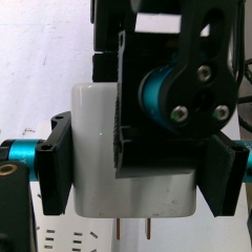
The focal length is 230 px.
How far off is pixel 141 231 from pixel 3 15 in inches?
13.32

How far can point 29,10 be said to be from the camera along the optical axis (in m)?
0.318

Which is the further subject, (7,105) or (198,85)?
(7,105)

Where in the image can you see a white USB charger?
(99, 158)

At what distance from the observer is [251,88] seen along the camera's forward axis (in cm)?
95.9

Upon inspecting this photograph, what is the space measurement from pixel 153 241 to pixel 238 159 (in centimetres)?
19.2

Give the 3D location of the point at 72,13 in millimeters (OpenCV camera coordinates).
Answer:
(-76, -157, 315)

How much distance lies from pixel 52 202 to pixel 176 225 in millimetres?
184

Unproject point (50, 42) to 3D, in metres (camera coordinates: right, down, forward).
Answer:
(-0.101, -0.112, 0.300)

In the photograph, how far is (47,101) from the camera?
0.273 metres

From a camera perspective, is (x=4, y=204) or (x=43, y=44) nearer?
(x=4, y=204)

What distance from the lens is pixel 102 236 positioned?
199 mm

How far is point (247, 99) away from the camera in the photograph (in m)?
0.887

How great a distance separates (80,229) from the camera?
0.658ft

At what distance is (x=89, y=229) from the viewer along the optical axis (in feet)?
0.659

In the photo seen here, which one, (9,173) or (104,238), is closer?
(9,173)

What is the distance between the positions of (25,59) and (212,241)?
11.86 inches

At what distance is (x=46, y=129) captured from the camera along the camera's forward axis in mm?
257
